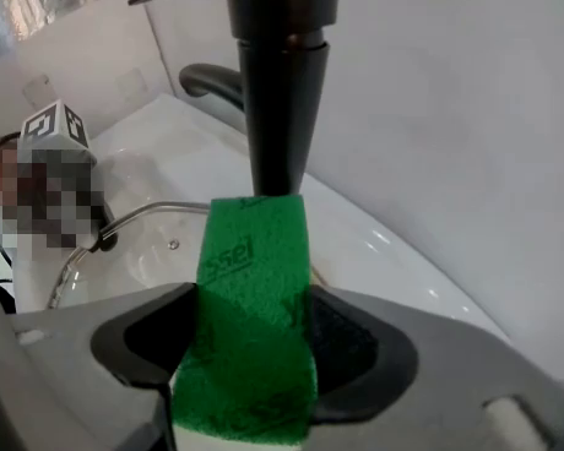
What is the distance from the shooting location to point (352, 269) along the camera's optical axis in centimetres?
17.1

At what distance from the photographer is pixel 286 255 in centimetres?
10.6

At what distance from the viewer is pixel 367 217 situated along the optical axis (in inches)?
7.39

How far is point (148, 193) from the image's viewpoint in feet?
0.706

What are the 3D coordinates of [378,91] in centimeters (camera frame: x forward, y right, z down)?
(10.8, 7.4, -9.3)

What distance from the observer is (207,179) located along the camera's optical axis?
7.91 inches

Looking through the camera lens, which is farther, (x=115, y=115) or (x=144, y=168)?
(x=115, y=115)

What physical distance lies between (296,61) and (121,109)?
0.426m

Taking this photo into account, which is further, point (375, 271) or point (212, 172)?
point (212, 172)

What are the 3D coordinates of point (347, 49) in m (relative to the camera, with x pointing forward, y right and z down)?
(0.097, 0.054, -0.124)

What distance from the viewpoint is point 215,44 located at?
16.0cm

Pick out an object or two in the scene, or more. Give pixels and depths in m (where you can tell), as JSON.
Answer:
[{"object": "lid", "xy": [134, 235]}, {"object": "black faucet", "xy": [280, 86], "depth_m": 0.063}]

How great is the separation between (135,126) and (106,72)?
0.140 metres

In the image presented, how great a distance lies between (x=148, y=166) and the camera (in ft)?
0.698

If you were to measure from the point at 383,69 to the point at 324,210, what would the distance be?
0.133 meters

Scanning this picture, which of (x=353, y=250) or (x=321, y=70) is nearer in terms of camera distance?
(x=321, y=70)

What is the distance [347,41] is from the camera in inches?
3.64
